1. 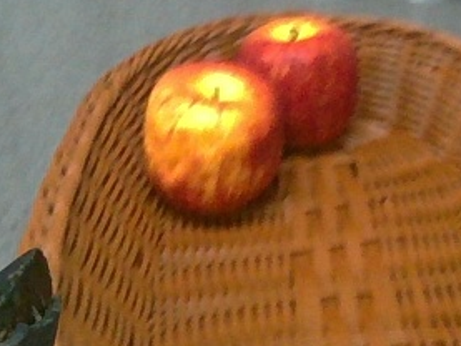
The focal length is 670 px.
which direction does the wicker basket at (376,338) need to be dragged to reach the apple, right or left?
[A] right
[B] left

B

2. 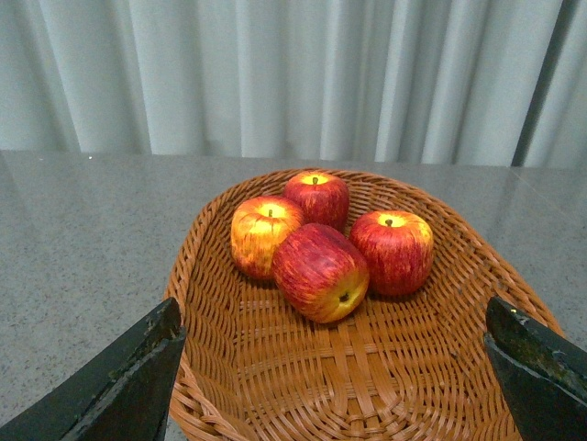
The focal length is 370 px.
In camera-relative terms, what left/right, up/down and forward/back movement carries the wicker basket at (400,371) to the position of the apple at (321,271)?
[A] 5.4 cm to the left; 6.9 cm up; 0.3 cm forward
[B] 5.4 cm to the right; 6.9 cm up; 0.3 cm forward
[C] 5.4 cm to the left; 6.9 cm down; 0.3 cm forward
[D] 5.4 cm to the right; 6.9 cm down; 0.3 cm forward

A

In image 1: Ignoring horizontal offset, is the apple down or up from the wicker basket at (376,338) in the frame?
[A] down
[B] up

B

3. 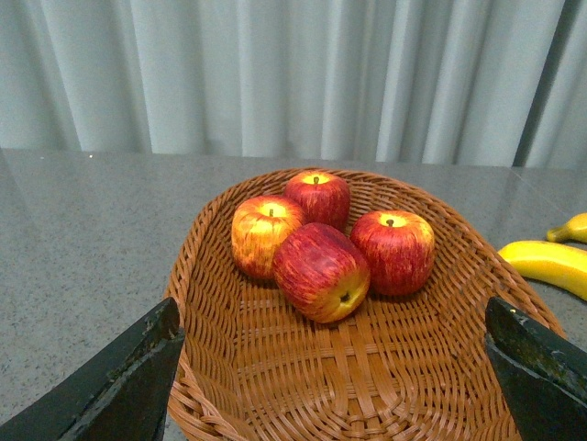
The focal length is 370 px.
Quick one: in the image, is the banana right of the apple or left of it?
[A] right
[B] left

A

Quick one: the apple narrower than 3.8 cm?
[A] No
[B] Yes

A

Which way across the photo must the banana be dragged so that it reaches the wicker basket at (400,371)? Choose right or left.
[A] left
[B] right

A

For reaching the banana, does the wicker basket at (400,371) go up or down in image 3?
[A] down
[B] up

B

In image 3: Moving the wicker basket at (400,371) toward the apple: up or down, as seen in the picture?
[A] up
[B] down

A

